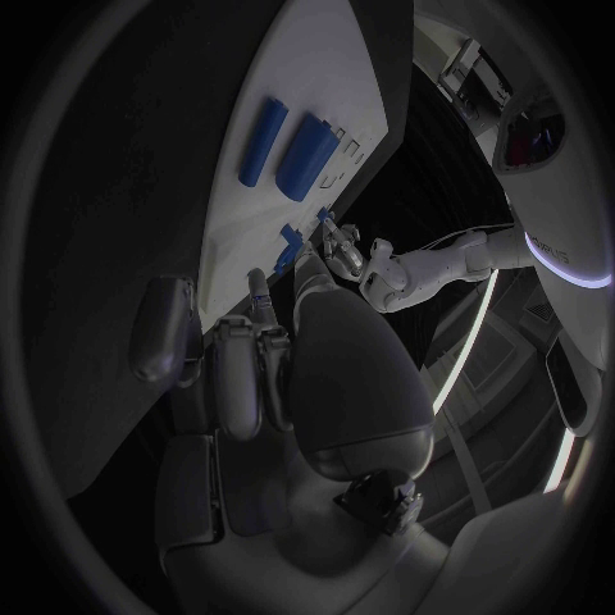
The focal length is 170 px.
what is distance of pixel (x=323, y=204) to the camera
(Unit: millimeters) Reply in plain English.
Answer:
332 millimetres.
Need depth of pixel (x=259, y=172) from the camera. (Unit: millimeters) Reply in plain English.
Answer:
Maybe 104 millimetres.
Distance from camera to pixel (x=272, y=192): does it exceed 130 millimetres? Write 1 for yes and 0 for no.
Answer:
1
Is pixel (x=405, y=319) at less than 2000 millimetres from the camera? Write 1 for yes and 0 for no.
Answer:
1
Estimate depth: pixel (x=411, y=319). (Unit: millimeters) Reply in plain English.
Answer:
Around 1156 millimetres.
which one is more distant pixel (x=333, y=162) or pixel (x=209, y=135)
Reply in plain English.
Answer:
Pixel (x=333, y=162), it's more distant.
